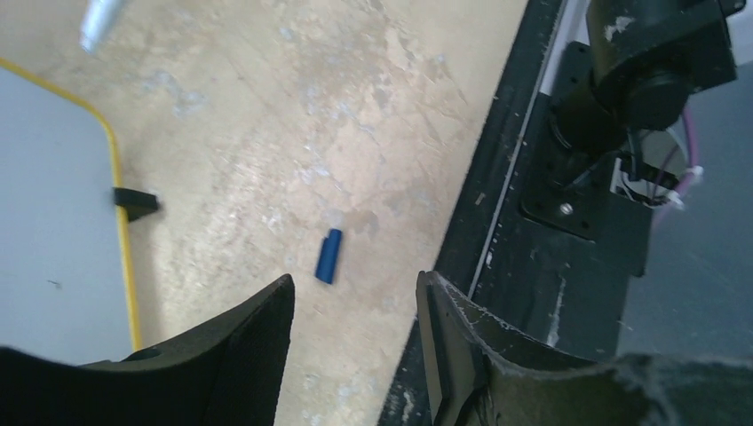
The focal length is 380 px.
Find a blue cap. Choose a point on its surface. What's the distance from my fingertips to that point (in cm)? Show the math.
Where the fingertips would meet: pixel (361, 278), depth ≈ 14.8 cm
Blue cap: pixel (328, 256), depth ≈ 28.6 cm
Ahead = object depth - fingertip depth = 28.6 - 14.8 = 13.8 cm
Right of the fingertips ≈ -3.2 cm
Down from the fingertips ≈ 0.6 cm
Total distance = sqrt(ahead^2 + right^2 + down^2) = sqrt(13.8^2 + (-3.2)^2 + 0.6^2) = 14.2 cm
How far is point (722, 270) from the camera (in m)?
0.312
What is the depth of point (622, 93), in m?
0.232
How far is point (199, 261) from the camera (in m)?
0.284
